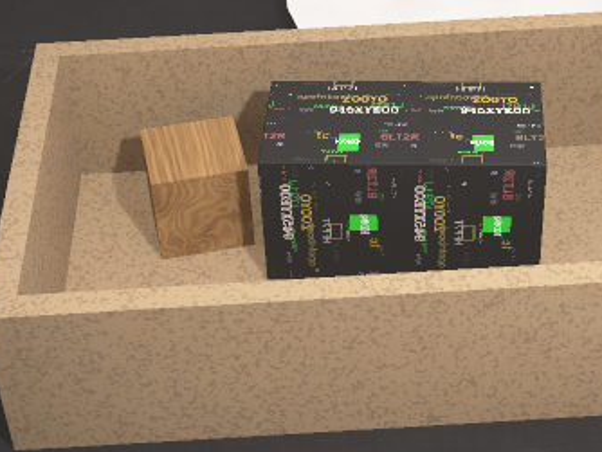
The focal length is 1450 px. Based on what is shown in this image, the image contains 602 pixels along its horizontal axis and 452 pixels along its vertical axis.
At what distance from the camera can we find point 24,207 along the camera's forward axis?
613mm

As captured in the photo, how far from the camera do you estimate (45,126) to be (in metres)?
0.660

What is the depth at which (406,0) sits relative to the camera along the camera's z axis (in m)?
0.869

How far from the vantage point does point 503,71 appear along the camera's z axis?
0.719 metres

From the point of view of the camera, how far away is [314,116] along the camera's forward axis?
0.660 metres

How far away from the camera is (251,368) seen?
22.89 inches

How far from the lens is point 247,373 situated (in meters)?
0.583
